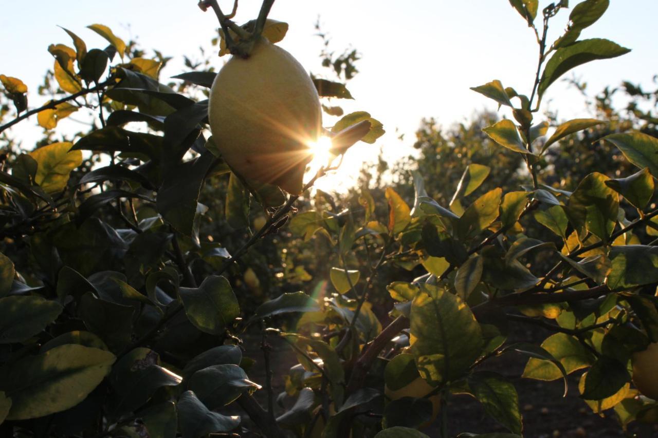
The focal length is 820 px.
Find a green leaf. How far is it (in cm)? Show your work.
Location: (443, 335)
Endpoints: (432, 285), (451, 379)
Span in pixels = sqrt((451 - 432)^2 + (379 - 285)^2) = 96 px
True span ≈ 7.0 cm
Depth = focal length * true span / span in pixels = 820 * 7.0 / 96 = 59.8 cm
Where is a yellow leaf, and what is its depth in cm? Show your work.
Location: (55, 165)
Endpoints: (41, 187), (70, 143)
Span in pixels = sqrt((70 - 41)^2 + (187 - 143)^2) = 53 px
True span ≈ 4.9 cm
Depth = focal length * true span / span in pixels = 820 * 4.9 / 53 = 75.8 cm
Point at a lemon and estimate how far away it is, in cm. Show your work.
Location: (266, 116)
Endpoints: (255, 44), (281, 188)
Span in pixels = sqrt((281 - 255)^2 + (188 - 44)^2) = 146 px
True span ≈ 8.9 cm
Depth = focal length * true span / span in pixels = 820 * 8.9 / 146 = 50.0 cm
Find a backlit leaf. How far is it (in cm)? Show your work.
Location: (578, 58)
Endpoints: (542, 75), (615, 42)
Span in pixels = sqrt((615 - 542)^2 + (75 - 42)^2) = 80 px
True span ≈ 6.6 cm
Depth = focal length * true span / span in pixels = 820 * 6.6 / 80 = 67.7 cm
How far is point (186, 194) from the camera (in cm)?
53.0
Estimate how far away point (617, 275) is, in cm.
61.7
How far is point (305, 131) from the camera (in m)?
0.507
